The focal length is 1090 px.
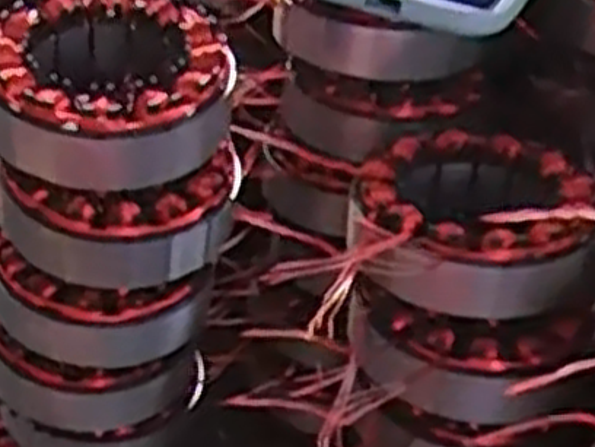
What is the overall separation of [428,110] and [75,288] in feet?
0.54

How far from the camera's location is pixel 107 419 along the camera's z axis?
16.52 inches

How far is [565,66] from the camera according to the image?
496 mm

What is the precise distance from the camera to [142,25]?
0.40m

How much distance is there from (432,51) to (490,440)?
0.15 metres

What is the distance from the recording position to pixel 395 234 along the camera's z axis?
0.38 metres

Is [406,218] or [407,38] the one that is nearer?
[406,218]

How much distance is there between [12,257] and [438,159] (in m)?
0.17

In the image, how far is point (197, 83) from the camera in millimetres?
357

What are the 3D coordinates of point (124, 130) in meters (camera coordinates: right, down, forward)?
(-0.056, -0.030, 0.347)

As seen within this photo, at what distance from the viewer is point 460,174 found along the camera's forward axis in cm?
43.0

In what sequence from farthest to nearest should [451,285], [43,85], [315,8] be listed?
[315,8], [451,285], [43,85]

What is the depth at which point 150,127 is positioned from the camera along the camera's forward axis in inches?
13.69

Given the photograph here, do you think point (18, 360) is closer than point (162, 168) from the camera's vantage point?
No

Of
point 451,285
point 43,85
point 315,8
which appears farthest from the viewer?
point 315,8

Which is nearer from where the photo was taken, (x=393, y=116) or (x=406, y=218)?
(x=406, y=218)

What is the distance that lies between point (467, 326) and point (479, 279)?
20mm

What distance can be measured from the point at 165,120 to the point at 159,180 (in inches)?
0.99

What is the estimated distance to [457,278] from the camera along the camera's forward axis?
381 mm

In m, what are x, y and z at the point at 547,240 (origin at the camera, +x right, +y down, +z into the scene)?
(0.083, 0.006, 0.376)

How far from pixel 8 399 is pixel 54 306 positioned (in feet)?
0.22

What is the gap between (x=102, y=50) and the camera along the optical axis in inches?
15.58

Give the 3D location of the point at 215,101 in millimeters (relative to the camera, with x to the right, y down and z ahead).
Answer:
(-28, -41, 363)
